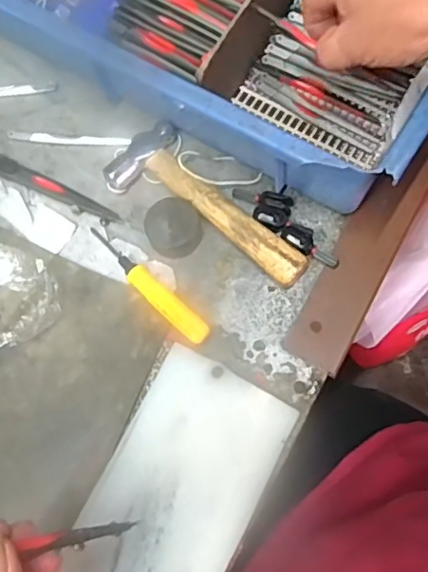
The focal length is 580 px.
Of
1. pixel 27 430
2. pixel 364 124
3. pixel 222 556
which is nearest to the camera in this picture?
pixel 222 556

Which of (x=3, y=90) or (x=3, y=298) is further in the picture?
(x=3, y=90)

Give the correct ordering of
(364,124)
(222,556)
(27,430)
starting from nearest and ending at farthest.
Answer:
(222,556)
(27,430)
(364,124)

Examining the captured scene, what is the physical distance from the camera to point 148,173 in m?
0.43

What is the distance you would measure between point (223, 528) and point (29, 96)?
349 millimetres

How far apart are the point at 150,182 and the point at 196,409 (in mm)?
169

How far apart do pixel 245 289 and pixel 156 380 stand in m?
0.09

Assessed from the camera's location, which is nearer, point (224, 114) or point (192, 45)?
point (224, 114)

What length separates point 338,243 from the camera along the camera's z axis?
405mm

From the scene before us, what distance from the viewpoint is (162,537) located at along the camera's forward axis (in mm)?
353

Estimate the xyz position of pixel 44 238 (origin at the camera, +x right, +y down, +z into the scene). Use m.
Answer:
(-0.124, -0.035, 0.421)

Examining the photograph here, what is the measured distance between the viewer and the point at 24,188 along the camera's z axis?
43.3 cm

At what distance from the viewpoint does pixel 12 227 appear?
1.395 ft

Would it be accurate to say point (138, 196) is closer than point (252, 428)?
No

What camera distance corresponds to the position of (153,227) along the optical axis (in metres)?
0.40

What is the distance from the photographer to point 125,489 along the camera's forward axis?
1.189 feet

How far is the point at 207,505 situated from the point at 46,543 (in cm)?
11.8

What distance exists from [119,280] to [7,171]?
0.12 meters

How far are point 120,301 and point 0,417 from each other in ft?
0.36

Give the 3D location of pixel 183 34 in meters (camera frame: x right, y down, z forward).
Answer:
(-0.023, -0.189, 0.435)

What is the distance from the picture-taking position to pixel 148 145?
42.3 centimetres

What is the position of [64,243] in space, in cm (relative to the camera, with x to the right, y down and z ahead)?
(-10.9, -3.1, 41.9)

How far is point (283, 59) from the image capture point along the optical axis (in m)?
0.44
